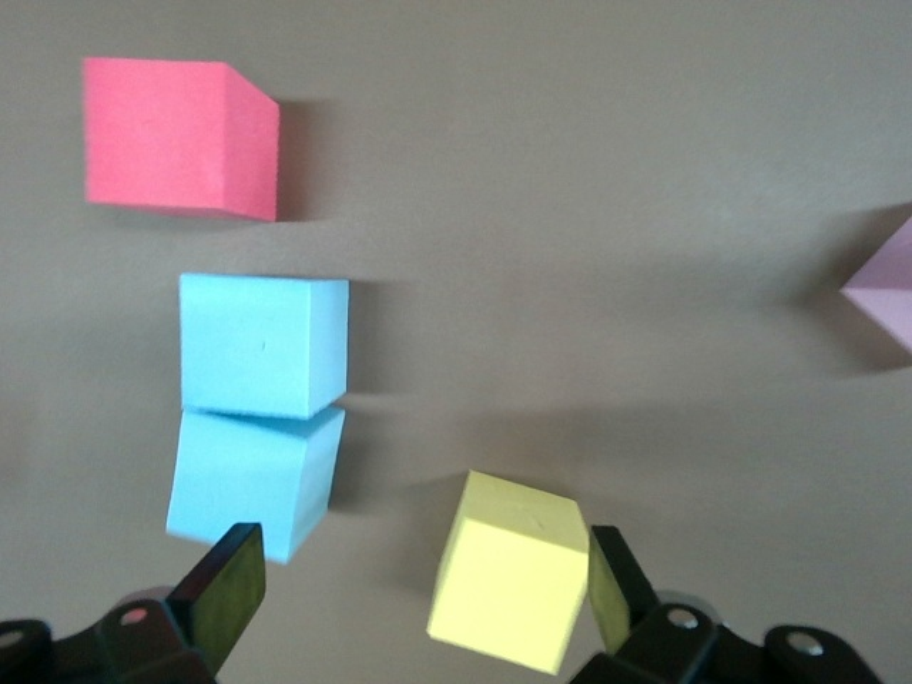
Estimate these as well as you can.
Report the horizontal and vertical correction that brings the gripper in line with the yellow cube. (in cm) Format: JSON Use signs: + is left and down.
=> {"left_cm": -3.3, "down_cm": 4.9}
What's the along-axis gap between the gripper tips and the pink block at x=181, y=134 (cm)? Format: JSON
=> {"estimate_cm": 8.1}
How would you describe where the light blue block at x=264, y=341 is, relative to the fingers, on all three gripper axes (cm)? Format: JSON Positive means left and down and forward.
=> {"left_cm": 7.6, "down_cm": -5.8, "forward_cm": 8.3}
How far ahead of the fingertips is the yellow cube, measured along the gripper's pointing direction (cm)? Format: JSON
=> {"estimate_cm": 8.2}
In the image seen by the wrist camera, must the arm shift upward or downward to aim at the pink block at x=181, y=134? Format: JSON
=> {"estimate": "up"}
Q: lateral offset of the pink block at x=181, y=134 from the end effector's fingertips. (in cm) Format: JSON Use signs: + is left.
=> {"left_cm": 10.8}
